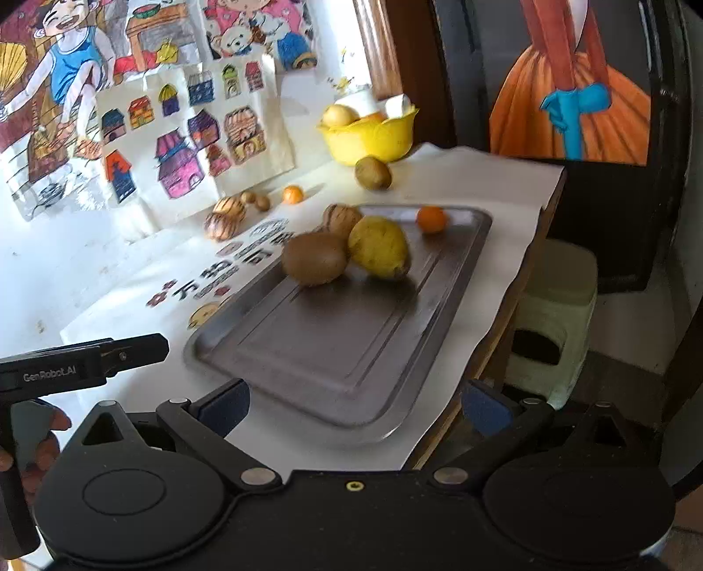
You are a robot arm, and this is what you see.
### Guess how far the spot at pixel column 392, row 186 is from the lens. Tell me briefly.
19.3 in.

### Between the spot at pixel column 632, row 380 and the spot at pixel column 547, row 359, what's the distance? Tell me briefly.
Around 15.7 in.

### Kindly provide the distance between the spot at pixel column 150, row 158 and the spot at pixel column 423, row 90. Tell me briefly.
Somewhere around 24.0 in.

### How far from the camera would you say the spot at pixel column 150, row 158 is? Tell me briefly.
I'd estimate 15.7 in.

